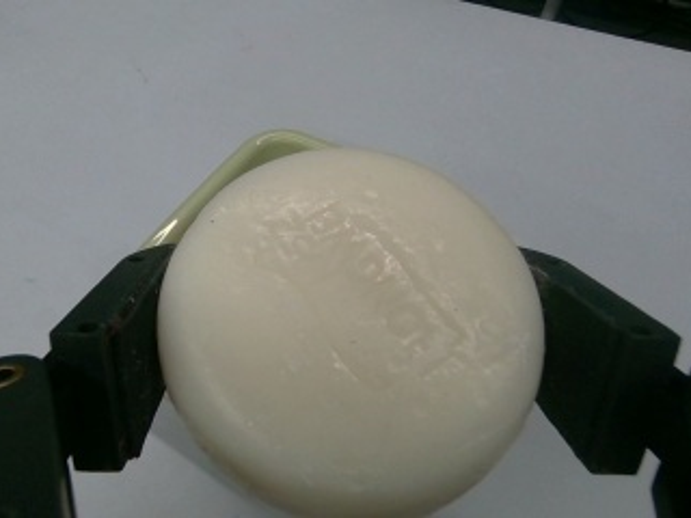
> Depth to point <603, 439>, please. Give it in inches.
2.9 in
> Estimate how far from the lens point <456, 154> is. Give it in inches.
10.0 in
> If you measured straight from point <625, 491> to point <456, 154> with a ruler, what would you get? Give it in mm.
163 mm
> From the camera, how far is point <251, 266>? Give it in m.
0.075 m
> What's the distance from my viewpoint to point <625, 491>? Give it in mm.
163 mm
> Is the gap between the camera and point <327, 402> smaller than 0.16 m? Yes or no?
yes
